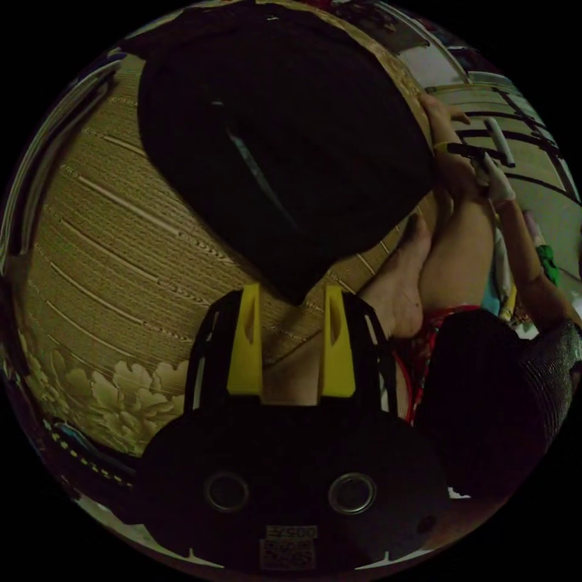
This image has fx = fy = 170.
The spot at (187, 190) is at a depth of 14.0 cm.
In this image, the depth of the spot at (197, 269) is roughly 17.9 cm.
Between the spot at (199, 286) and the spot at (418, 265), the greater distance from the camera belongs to the spot at (418, 265).
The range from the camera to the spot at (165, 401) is 20.6 cm.
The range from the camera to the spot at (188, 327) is 19.4 cm.
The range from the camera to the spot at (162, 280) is 16.3 cm.
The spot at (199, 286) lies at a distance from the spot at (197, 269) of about 2.0 cm.
